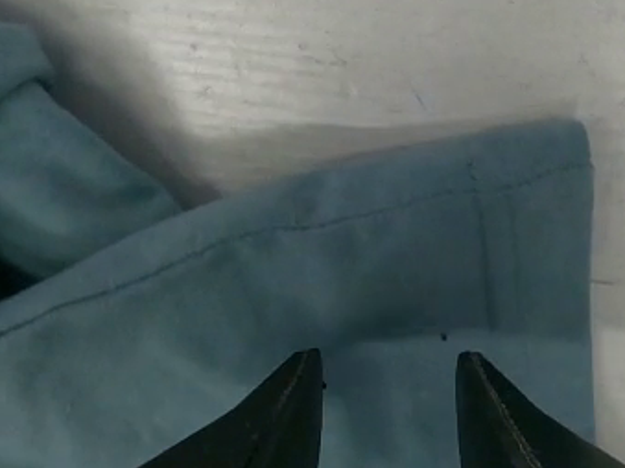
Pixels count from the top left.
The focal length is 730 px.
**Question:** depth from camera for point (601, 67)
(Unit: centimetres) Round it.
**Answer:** The depth is 13 cm.

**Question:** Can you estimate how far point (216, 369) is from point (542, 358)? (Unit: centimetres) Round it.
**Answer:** I get 7 cm.

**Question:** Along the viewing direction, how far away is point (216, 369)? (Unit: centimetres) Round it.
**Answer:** About 15 cm.

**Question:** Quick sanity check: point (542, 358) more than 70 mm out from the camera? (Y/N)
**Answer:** Y

